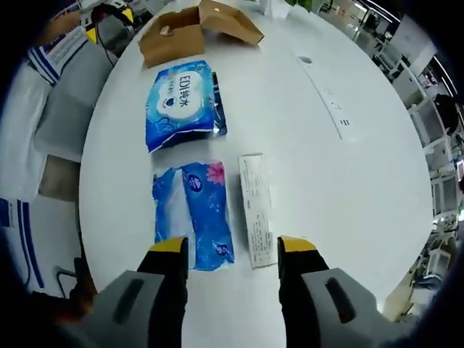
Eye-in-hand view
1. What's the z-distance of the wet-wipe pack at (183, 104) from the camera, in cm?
The wet-wipe pack at (183, 104) sits about 20.4 centimeters away.
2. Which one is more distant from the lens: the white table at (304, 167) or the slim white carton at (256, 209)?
The white table.
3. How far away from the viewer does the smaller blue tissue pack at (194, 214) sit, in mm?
About 152 millimeters.
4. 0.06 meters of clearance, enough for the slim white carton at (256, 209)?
yes
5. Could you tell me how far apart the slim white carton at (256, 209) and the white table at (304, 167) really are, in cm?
About 12.6 centimeters apart.
